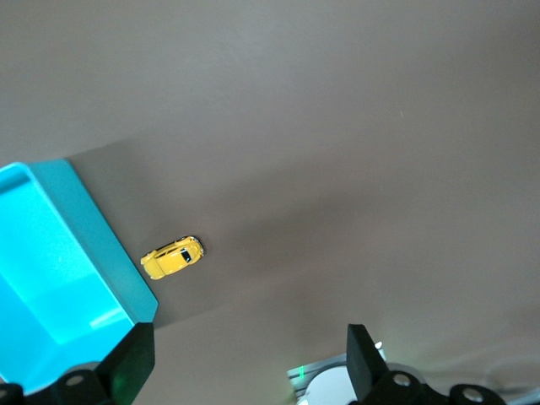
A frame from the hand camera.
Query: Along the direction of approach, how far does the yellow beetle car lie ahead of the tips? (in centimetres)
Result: 31.3 centimetres.
